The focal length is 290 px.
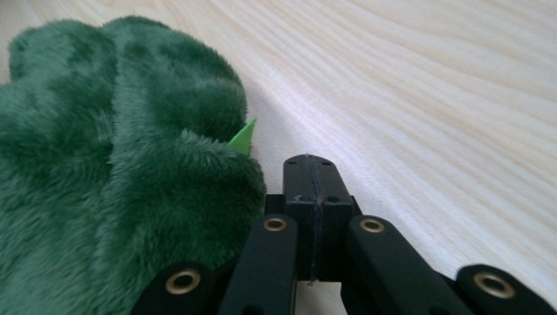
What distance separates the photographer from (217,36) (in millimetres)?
186

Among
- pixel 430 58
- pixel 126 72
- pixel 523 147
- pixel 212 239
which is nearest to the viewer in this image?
pixel 212 239

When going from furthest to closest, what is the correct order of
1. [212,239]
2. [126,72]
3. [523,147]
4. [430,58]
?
[430,58] > [523,147] > [126,72] > [212,239]

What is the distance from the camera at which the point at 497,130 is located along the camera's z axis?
5.24 inches

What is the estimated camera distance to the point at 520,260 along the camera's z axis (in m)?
0.11

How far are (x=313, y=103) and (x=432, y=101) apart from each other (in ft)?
0.20

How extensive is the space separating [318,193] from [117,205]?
0.06m

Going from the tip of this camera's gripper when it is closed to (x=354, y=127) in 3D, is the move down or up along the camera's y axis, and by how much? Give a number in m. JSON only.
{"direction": "up", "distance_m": 0.021}

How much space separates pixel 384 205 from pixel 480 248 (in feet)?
0.13

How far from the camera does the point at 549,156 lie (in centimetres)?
12.5

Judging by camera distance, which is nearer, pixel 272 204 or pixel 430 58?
pixel 272 204

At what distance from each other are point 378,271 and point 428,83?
127mm

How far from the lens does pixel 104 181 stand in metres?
0.09

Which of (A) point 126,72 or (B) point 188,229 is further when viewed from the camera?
(A) point 126,72

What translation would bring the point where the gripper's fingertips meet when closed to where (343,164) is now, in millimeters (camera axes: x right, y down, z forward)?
(22, -3, 24)

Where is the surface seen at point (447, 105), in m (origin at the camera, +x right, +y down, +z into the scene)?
(0.085, -0.026, 0.142)

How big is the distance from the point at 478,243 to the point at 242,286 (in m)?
0.11

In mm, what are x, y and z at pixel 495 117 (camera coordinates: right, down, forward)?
(105, -19, 136)

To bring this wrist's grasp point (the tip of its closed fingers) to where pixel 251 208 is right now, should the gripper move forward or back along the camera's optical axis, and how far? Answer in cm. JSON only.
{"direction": "back", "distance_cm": 2.6}

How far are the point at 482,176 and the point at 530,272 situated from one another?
0.130 ft

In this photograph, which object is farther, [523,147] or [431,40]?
[431,40]

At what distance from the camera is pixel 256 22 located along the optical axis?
0.19 meters

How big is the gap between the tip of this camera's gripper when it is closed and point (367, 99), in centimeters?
6.5

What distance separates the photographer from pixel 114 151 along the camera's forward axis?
0.309 feet

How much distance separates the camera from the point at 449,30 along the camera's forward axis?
163mm

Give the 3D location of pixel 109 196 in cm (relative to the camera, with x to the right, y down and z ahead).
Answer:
(-5.4, 1.2, 9.0)

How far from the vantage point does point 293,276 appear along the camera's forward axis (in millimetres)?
54
